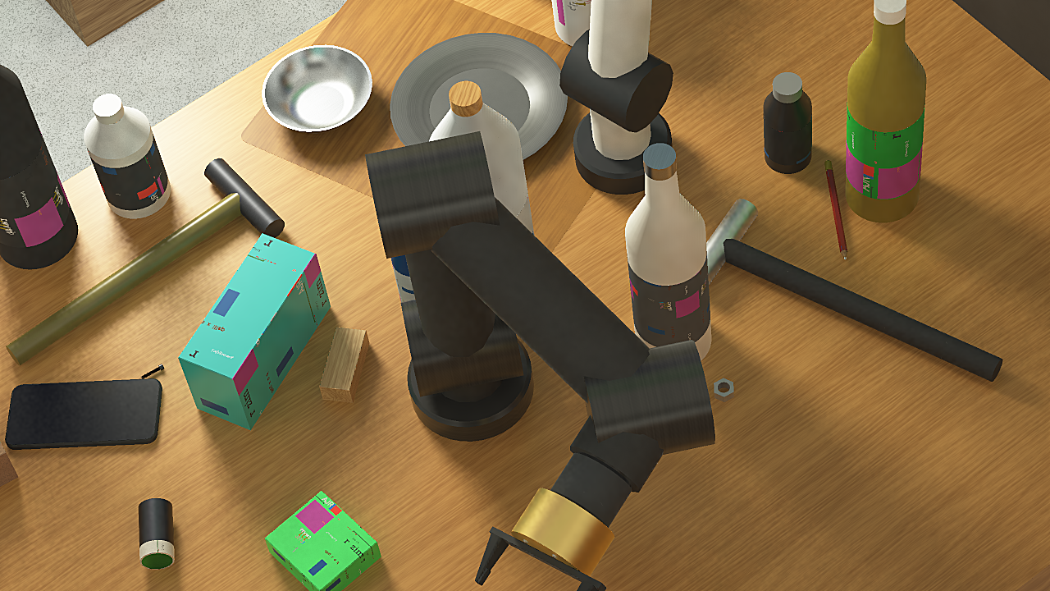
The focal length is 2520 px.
line length the box located at <322, 546> to the hammer located at <155, 258> - 0.40 m
line length the battery located at <156, 533> to the point at <443, 300> - 0.38 m
line length the point at <546, 413> to the point at <197, 287> - 0.40 m
line length the point at <788, 384> to the point at <997, 559> - 0.27 m
line length the point at <285, 351> to the point at <964, 281> - 0.69 m
the box located at <322, 546> depth (from camera) - 2.40 m
the point at <443, 300> range from camera - 2.30 m
the hammer located at <155, 258> range from camera - 2.62 m
